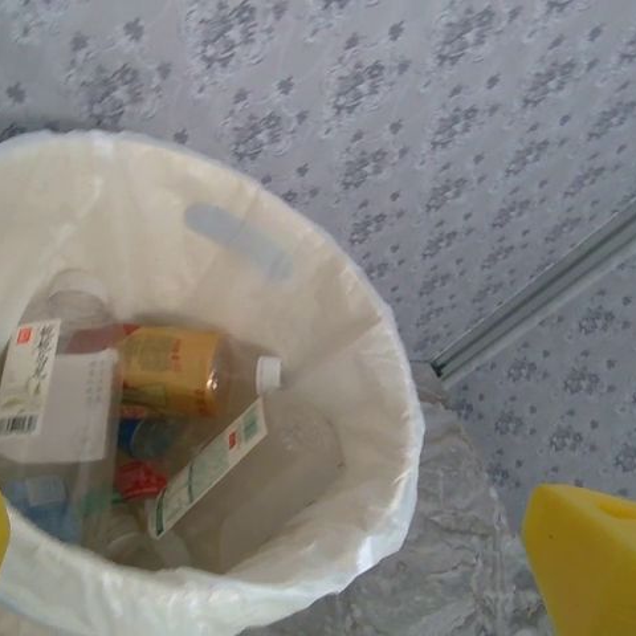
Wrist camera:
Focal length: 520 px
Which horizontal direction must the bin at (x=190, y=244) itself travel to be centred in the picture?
right

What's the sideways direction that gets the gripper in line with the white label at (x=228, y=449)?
left

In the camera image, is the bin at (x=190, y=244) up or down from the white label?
up

